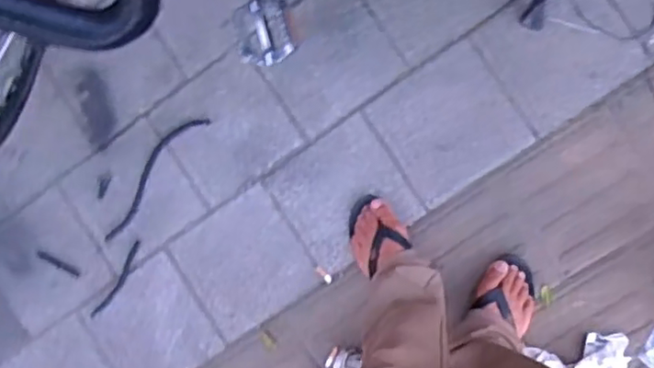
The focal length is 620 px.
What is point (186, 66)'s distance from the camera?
1.303 metres

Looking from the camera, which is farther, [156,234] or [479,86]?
[156,234]

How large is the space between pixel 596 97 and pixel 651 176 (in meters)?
0.178

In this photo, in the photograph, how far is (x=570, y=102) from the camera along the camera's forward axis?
114.2cm

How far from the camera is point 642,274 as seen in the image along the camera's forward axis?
114.2 cm

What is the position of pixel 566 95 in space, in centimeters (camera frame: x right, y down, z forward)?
(45.2, -16.7, 114.3)

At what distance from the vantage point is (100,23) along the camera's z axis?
0.449m

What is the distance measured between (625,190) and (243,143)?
741mm

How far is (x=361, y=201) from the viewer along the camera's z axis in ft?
4.009

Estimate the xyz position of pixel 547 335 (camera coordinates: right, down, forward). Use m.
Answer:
(0.418, 0.286, 1.157)

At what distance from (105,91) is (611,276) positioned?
1075 mm

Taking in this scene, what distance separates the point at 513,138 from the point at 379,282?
1.222 ft

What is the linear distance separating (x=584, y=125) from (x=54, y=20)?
0.967 metres

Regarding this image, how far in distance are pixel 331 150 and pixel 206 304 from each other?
1.362ft

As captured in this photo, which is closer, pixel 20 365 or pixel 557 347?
pixel 557 347

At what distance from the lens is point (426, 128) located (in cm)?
119.3

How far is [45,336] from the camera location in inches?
52.74

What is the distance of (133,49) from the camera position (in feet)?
4.159

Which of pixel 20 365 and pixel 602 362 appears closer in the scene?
pixel 602 362

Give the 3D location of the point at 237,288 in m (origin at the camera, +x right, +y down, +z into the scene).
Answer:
(-0.182, 0.213, 1.278)

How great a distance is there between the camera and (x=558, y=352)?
115.3cm
